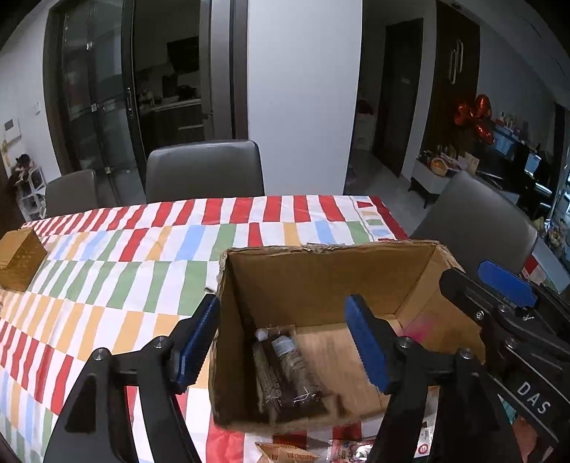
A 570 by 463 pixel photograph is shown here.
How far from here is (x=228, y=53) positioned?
3.041ft

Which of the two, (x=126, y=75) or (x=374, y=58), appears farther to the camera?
(x=374, y=58)

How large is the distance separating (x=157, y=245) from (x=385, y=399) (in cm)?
47.2

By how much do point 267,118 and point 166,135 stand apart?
8.246 ft

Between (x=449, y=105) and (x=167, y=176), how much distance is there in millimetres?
2548

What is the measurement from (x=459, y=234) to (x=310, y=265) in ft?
2.072

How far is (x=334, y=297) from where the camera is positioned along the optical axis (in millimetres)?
246

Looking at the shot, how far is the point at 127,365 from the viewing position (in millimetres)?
58

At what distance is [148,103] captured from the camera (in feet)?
8.672

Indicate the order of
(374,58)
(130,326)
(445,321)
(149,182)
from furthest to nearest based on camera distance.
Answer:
1. (374,58)
2. (149,182)
3. (130,326)
4. (445,321)

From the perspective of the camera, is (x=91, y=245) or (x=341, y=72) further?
(x=341, y=72)

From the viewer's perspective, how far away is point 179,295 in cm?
32.3

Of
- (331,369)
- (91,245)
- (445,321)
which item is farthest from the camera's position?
(91,245)

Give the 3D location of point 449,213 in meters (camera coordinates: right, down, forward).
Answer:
(0.534, -0.063, 0.591)

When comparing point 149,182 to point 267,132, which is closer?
point 149,182

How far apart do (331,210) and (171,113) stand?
10.483 ft

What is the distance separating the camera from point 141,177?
4.378 feet

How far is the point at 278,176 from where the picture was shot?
1.344 metres

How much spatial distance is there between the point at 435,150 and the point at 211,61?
2.225 m

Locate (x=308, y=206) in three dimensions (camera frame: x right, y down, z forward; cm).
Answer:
(5.6, -6.0, 53.6)

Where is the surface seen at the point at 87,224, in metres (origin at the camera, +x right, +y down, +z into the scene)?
(-0.561, -0.027, 0.463)

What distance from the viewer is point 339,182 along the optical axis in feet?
4.599

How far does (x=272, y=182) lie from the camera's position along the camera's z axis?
4.502 feet
